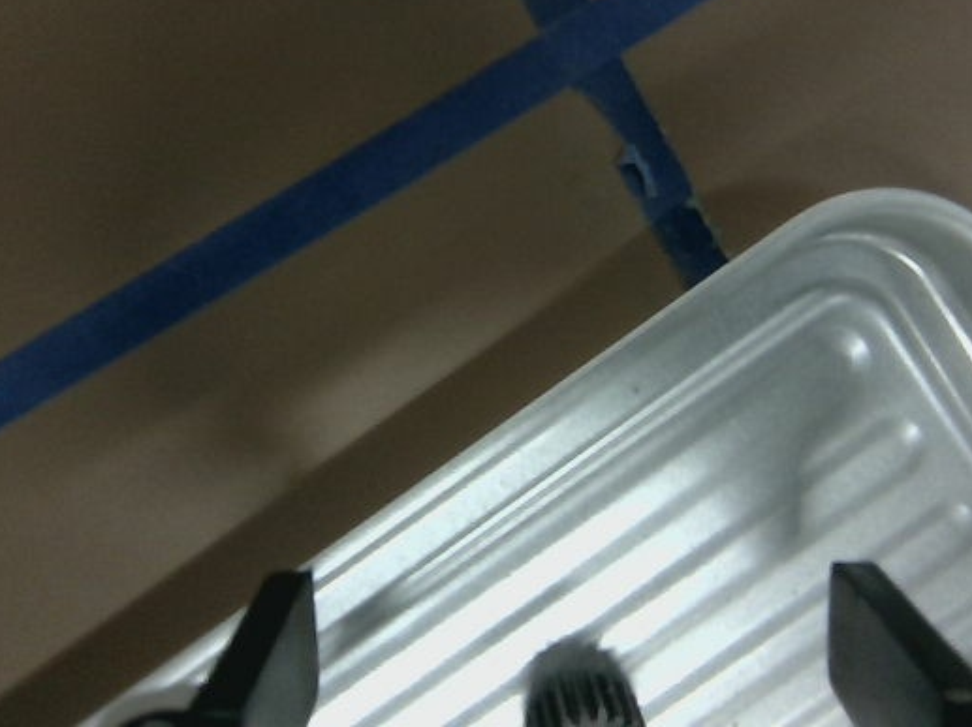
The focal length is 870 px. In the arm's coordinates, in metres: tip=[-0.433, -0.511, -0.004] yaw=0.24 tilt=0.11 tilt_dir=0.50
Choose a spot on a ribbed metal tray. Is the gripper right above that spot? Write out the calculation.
Ribbed metal tray: pixel (869, 389)
Going straight down, the gripper lands at: (568, 592)
Gap right in the image ≈ 0.054 m
Gap up in the image ≈ 0.036 m
Image right, in the arm's axes = (cos(yaw), sin(yaw)) = (cos(0.24), sin(0.24)) = (0.971, 0.238)
Image up, in the arm's axes = (-sin(yaw), cos(yaw)) = (-0.238, 0.971)
Move = gap right * image right + gap up * image up = 0.054 * (0.971, 0.238) + 0.036 * (-0.238, 0.971) = (0.044, 0.048) m
Goal = tip + move = (-0.433, -0.511) + (0.044, 0.048) = (-0.389, -0.463) m
Length of the move = sqrt(0.044^2 + 0.048^2) = 0.065 m
Lined up (within 0.02 m)? 0.065 >= 0.02, so no
